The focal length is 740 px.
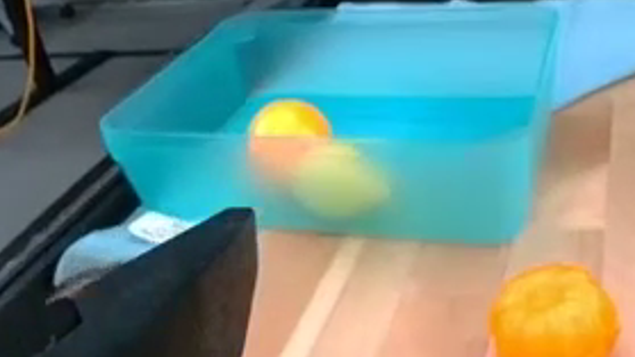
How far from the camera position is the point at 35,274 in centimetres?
41.9

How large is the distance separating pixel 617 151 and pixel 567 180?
44 millimetres

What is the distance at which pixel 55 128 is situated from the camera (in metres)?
2.738

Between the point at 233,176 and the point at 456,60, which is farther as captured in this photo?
the point at 456,60

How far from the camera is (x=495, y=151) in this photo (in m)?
0.352

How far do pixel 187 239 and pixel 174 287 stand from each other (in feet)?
0.048

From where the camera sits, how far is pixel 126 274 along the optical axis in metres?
0.086

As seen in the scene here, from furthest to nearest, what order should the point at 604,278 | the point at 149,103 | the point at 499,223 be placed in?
the point at 149,103 → the point at 499,223 → the point at 604,278

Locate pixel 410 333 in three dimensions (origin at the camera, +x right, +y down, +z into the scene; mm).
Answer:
(44, 71, 344)

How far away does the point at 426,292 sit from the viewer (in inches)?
14.34

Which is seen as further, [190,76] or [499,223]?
[190,76]

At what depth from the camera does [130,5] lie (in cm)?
394.5

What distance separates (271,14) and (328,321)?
281 mm

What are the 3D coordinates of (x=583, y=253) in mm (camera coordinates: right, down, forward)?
(135, 38, 364)

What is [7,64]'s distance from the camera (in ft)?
11.276

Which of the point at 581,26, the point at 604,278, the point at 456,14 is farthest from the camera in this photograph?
the point at 581,26

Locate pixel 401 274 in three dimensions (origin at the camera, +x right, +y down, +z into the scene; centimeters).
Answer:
(4.4, 4.8, 38.0)

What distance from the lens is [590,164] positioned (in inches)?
16.87

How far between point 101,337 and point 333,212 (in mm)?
340

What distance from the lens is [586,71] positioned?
1.722 feet

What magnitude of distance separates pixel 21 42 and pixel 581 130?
2861 millimetres

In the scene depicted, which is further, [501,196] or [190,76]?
[190,76]
